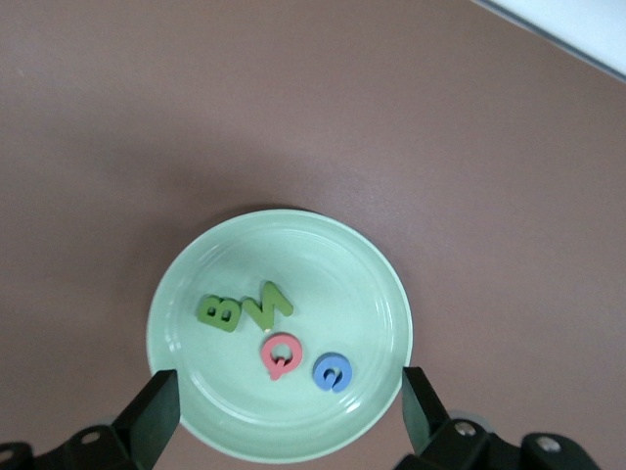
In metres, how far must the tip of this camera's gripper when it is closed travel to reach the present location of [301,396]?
0.160

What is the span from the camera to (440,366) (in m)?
0.319

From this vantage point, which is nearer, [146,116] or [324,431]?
[146,116]

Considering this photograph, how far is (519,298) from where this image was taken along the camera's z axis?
31.6cm

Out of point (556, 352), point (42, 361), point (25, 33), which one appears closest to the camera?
point (25, 33)

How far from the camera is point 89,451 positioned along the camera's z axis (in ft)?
0.318

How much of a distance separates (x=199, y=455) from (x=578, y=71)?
0.437m

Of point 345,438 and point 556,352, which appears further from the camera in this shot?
point 556,352

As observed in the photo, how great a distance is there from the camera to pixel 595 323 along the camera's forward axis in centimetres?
32.4

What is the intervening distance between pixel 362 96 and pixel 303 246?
122 millimetres

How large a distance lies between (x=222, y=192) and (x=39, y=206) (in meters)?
0.136

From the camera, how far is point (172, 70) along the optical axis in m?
0.275

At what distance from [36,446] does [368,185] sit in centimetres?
33.7

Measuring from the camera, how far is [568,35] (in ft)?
0.963

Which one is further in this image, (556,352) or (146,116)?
(556,352)

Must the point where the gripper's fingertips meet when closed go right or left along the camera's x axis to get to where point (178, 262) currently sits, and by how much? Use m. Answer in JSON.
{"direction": "left", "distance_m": 0.087}

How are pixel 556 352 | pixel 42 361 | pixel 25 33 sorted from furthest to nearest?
pixel 556 352, pixel 42 361, pixel 25 33

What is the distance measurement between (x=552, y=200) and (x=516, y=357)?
0.448 feet

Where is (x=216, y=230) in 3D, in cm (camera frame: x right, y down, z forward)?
(-7.0, -0.4, 26.9)

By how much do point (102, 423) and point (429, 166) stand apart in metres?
0.334

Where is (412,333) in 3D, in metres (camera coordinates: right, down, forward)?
(0.073, 0.073, 0.286)

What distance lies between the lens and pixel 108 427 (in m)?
0.109

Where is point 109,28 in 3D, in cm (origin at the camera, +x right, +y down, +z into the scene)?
(-14.8, -14.9, 26.8)

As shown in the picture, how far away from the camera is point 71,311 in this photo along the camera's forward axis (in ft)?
0.955

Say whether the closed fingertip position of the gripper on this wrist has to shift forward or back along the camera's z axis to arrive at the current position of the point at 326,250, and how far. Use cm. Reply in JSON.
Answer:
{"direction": "forward", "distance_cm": 12.6}

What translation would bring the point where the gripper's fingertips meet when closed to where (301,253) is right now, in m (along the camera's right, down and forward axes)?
(0.000, -0.047, 0.128)

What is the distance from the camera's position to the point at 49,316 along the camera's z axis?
290 mm
